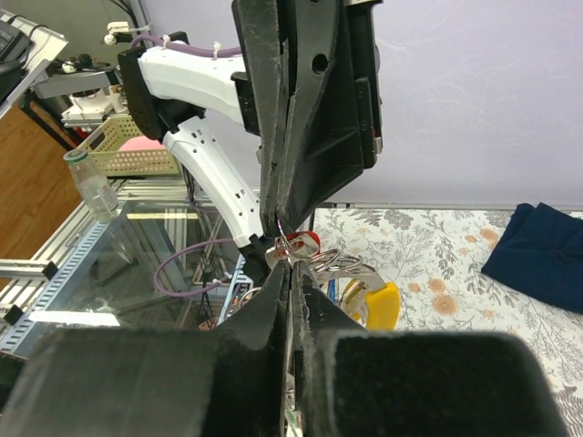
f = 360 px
How big is the depth gap between the spot at 520,141 and the spot at 489,320? 15.4 centimeters
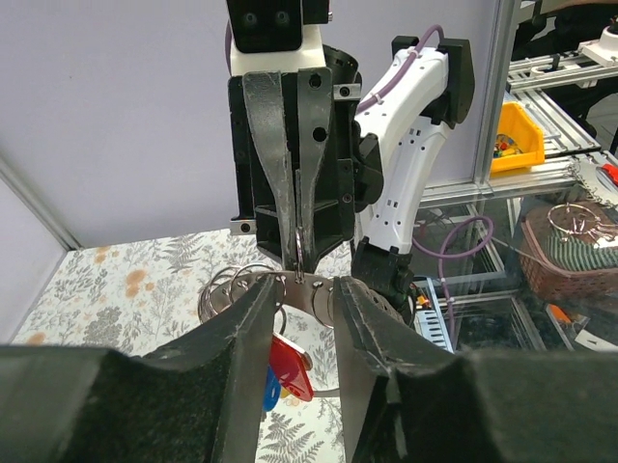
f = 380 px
How big is the depth gap between the spot at 408,215 and the spot at 371,104? 13.4 centimeters
